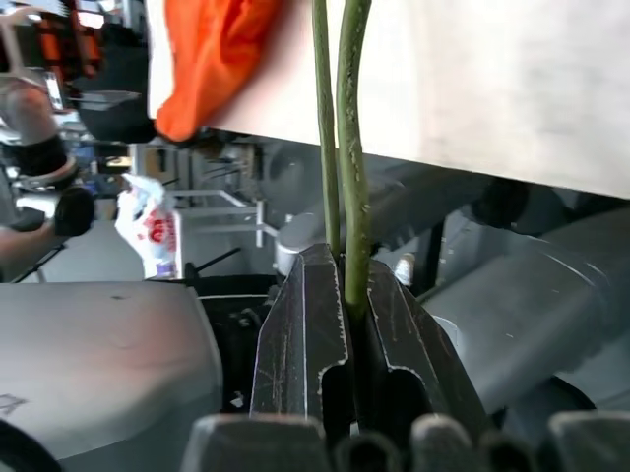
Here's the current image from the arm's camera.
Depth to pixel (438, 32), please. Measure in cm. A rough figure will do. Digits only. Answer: 16
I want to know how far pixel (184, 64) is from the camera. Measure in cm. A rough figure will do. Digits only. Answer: 37
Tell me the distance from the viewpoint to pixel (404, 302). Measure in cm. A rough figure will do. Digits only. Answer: 7
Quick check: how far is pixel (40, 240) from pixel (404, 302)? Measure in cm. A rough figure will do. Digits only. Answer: 48
